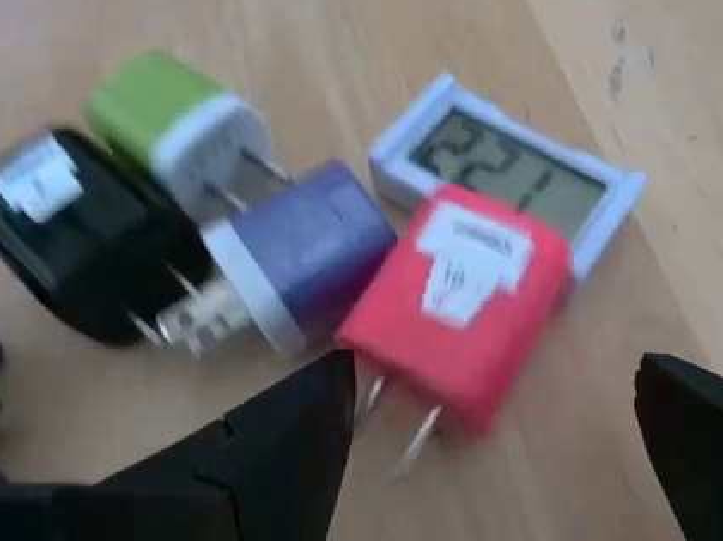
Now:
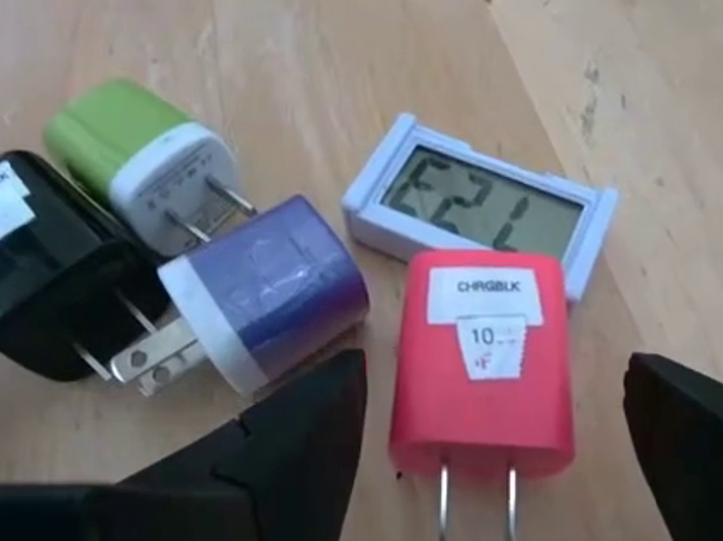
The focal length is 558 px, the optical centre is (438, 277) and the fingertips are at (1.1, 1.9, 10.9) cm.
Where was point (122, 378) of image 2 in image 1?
[172, 340]
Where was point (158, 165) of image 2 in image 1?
[195, 137]
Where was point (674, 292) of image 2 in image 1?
[705, 248]
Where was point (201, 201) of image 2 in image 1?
[236, 169]
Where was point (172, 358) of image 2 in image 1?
[216, 320]
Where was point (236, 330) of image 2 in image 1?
[278, 293]
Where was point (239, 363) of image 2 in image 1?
[280, 324]
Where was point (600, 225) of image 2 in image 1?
[619, 209]
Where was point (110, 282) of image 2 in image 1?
[157, 250]
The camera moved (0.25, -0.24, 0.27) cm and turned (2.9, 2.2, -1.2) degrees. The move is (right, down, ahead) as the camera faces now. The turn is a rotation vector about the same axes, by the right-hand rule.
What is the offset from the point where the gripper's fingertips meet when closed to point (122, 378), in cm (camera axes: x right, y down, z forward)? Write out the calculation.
Same point in image 1: (172, 340)
Lens distortion: small
With the camera's turn undone = (172, 340) rotated by (-2.9, -2.2, 1.2) degrees = (142, 364)
Disparity in x = 142 - 122 = 20 px
Pixels from centre = 142 - 438 = -296 px
Depth = (focal length * move right - pixels from centre * move ahead) / disparity = (558 * 0.25 - (-296) * 0.27) / 20 = (139.5 - (-79.92)) / 20 = 219.42 / 20 = 11.0 cm
Right of the camera = (x - centre x) * depth / focal length = (122 - 438) * 11.0 / 558 = -6.2 cm
Down from the camera = (y - centre y) * depth / focal length = (378 - 277) * 11.0 / 558 = 2.0 cm
Offset = (right, down, depth) - fingertips = (-6.2, 2.0, 11.0) - (1.1, 1.9, 10.9) = (-7.3, 0.1, 0.1) cm
Between the fingers? no
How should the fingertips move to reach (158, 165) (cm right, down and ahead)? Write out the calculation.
Same point in image 1: (195, 137)
Lens distortion: small
With the camera's turn undone = (195, 137) rotated by (-2.9, -2.2, 1.2) degrees = (175, 159)
Disparity in x = 175 - 158 = 17 px
Pixels from centre = 175 - 438 = -263 px
Depth = (focal length * move right - pixels from centre * move ahead) / disparity = (558 * 0.25 - (-263) * 0.27) / 17 = (139.5 - (-71.01)) / 17 = 210.51 / 17 = 12.4 cm
Right of the camera = (x - centre x) * depth / focal length = (158 - 438) * 12.4 / 558 = -6.2 cm
Down from the camera = (y - centre y) * depth / focal length = (165 - 277) * 12.4 / 558 = -2.5 cm
Offset = (right, down, depth) - fingertips = (-6.2, -2.5, 12.4) - (1.1, 1.9, 10.9) = (-7.3, -4.4, 1.5) cm
Between the fingers? no
